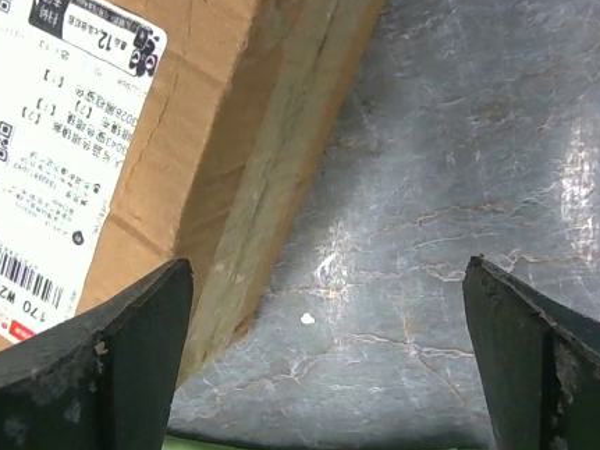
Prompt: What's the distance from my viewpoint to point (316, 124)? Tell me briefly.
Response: It's 9.4 in away.

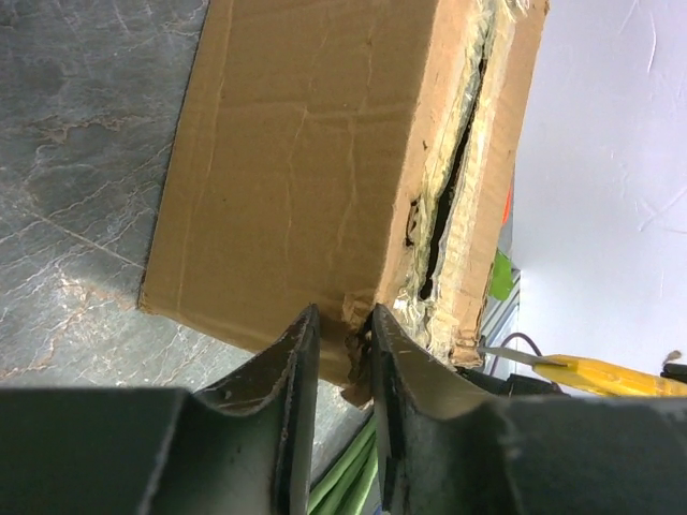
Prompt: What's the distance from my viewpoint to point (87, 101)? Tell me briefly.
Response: It's 7.0 in away.

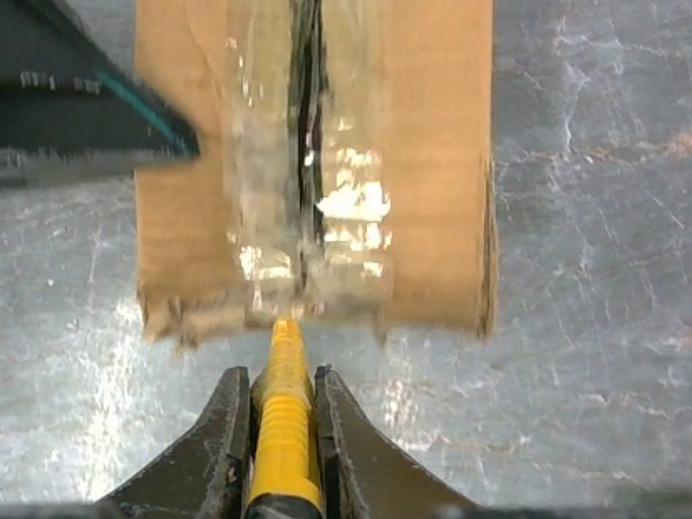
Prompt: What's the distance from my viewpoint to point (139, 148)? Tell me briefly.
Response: It's 8.1 in away.

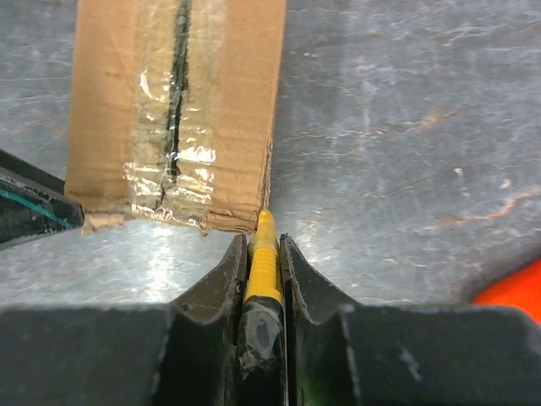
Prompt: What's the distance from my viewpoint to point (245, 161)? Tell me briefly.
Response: It's 7.4 in away.

